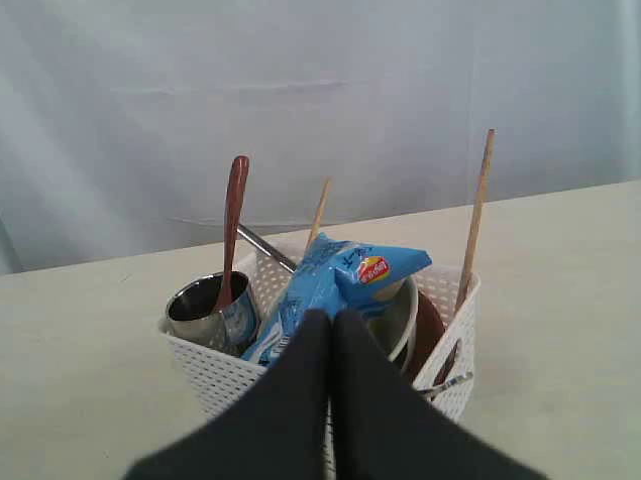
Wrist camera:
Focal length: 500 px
**Question:** In this picture, how far from the camera is the brown plate at (428, 335)? (in cm) A rough figure will do.
**Answer:** 36

**Question:** How far from the camera would you say the basket at (219, 376) is? (in cm) A rough figure will do.
**Answer:** 36

**Question:** Which is the more faraway one, the point at (318, 396) or the point at (209, 63)?
**Answer:** point at (209, 63)

**Question:** Depth comparison between the point at (48, 281) and the point at (385, 78): which is farther?
**Answer:** point at (385, 78)

**Question:** how far away is the point at (282, 157) from the camera in this shot
(in cm) A rough figure will do.
**Answer:** 95

**Question:** distance camera the point at (545, 129)
(in cm) A rough figure will do.
**Answer:** 88

**Question:** depth from camera for the point at (423, 102)
(in cm) A rough figure will do.
**Answer:** 88

